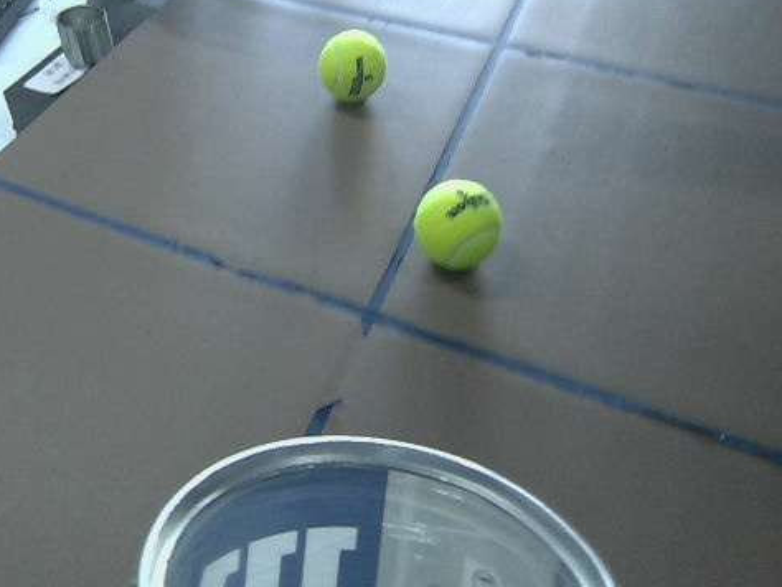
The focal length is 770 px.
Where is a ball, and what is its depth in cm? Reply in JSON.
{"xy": [457, 215], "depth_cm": 58.3}
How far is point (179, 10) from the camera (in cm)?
93.1
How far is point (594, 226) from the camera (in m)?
0.655
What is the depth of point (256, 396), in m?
0.540
